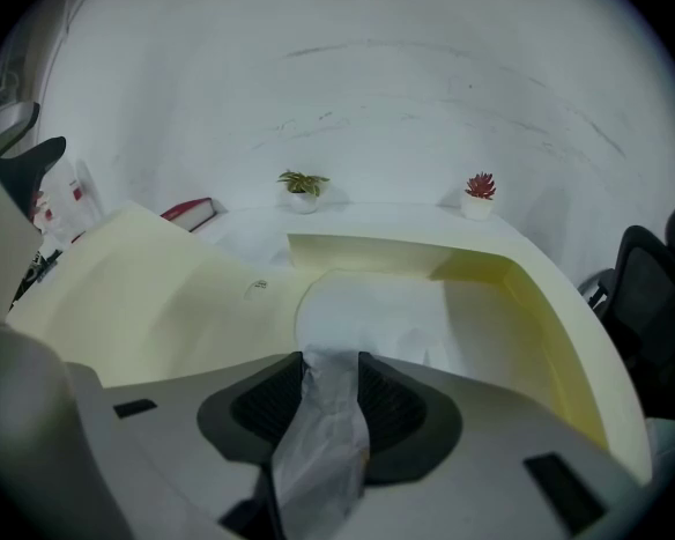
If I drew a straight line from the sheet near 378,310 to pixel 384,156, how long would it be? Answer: approx. 29.3 centimeters
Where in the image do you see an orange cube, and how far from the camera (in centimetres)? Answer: no orange cube in this image
